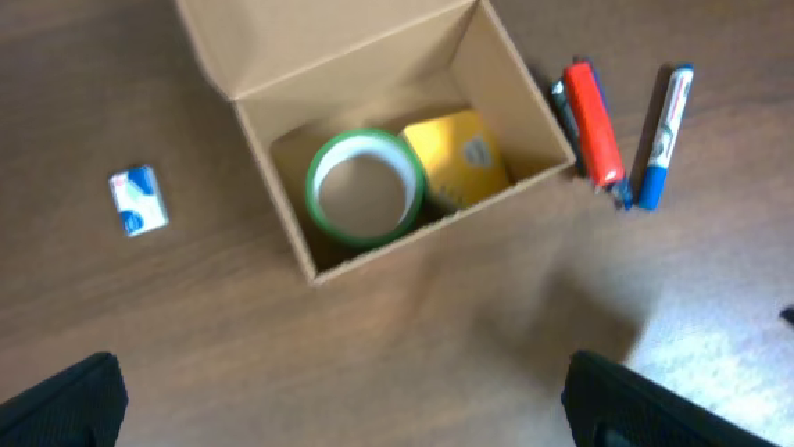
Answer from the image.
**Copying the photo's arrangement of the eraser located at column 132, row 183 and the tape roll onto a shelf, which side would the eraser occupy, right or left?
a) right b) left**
b)

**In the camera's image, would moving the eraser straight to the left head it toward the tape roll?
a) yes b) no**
b)

